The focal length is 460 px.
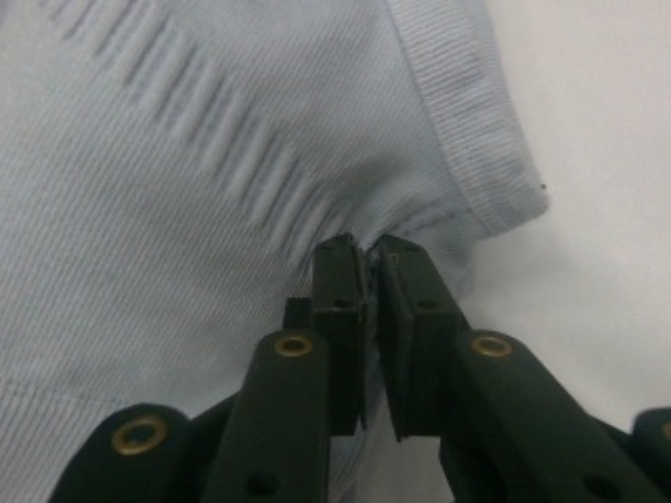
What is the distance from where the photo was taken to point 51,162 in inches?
3.90

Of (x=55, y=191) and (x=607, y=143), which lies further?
(x=607, y=143)

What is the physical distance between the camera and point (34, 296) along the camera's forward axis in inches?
3.28

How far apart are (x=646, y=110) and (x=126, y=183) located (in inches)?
6.56

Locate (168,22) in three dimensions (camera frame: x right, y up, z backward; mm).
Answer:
(-32, 44, -85)

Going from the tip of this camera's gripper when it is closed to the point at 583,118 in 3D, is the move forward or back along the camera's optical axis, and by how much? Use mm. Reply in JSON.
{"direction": "forward", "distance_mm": 45}

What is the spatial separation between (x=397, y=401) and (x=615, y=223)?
9.9 centimetres

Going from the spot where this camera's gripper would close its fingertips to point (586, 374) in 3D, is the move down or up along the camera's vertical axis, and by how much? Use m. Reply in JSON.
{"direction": "down", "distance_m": 0.026}

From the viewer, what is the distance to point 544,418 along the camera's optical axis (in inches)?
2.25

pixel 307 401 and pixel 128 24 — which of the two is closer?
pixel 307 401

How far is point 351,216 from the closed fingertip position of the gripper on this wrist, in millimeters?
18

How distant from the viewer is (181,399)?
102mm

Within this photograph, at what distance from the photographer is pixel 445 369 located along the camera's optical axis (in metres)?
0.078

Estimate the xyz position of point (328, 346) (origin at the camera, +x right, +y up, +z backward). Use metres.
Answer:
(-0.001, -0.015, -0.073)

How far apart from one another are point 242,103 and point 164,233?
3.1 cm

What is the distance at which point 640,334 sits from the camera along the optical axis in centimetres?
12.7

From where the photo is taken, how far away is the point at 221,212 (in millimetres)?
95

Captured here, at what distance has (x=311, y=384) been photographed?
64 mm

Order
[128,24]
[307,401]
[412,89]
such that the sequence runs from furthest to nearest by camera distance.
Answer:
[412,89]
[128,24]
[307,401]

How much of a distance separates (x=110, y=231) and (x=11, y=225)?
1.22 inches

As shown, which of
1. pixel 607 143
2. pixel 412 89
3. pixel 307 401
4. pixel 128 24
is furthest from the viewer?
pixel 607 143

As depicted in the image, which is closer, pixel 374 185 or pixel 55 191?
pixel 55 191

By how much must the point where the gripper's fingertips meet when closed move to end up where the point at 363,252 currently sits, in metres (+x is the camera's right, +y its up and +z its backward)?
(0.002, 0.006, -0.006)

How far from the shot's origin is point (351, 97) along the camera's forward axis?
0.102 metres

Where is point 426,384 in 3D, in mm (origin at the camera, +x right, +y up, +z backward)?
(16, -24, -81)

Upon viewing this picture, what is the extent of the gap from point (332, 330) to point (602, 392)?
8.4 cm

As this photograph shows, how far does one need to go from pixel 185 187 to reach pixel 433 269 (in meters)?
0.053
